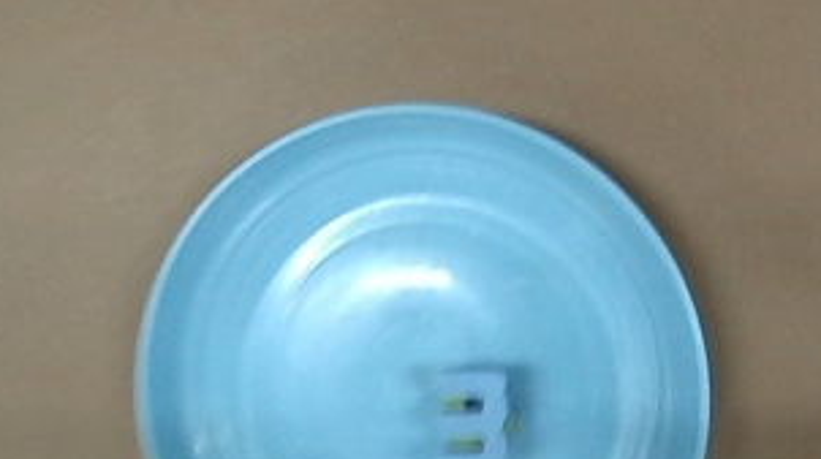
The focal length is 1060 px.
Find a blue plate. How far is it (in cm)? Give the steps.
Position in the image: (420, 389)
Edges: (137, 393), (708, 393)
Span in the image = 708 - 137 = 571 px
Actual span: about 19.8 cm
Distance = focal length * actual span / span in the image = 1060 * 19.8 / 571 = 36.8 cm
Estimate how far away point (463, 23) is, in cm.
37.4
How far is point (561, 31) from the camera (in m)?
0.369
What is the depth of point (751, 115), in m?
0.362
